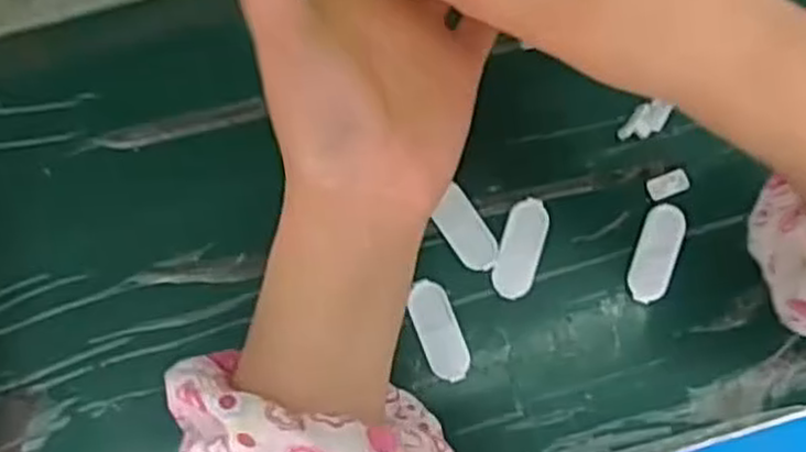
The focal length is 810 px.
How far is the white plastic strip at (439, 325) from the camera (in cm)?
39.5
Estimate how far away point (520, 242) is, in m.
0.40
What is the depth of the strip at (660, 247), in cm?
40.7
